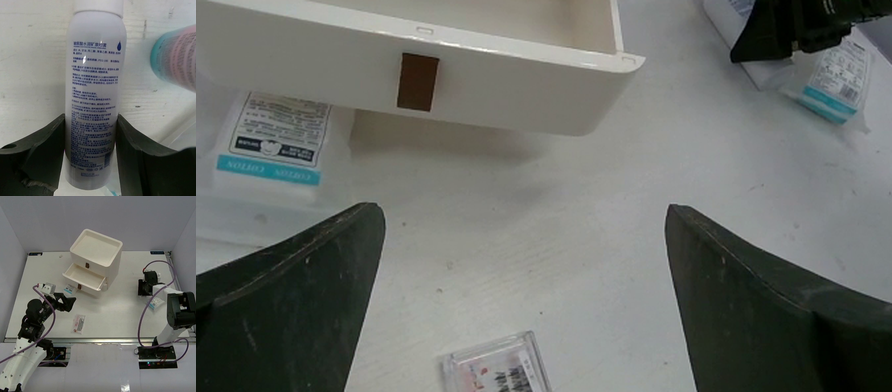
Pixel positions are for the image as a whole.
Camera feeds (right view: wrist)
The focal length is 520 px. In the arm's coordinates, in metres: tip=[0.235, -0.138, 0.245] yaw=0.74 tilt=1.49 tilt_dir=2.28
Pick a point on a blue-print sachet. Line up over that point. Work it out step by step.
Blue-print sachet: pixel (272, 146)
Going straight down, the gripper lands at: (424, 376)
Error right in the picture ≈ -0.120 m
Error up in the picture ≈ 0.124 m
Picture right, in the arm's axes = (cos(yaw), sin(yaw)) = (cos(0.74), sin(0.74)) = (0.738, 0.674)
Picture up, in the arm's axes = (-sin(yaw), cos(yaw)) = (-0.674, 0.738)
Move = error right * picture right + error up * picture up = -0.120 * (0.738, 0.674) + 0.124 * (-0.674, 0.738) = (-0.172, 0.011) m
New position = tip + move = (0.235, -0.138) + (-0.172, 0.011) = (0.063, -0.127) m
Distance to move = sqrt((-0.172)^2 + 0.011^2) = 0.172 m
Already lined up (within 0.02 m)? 0.172 >= 0.02, so no
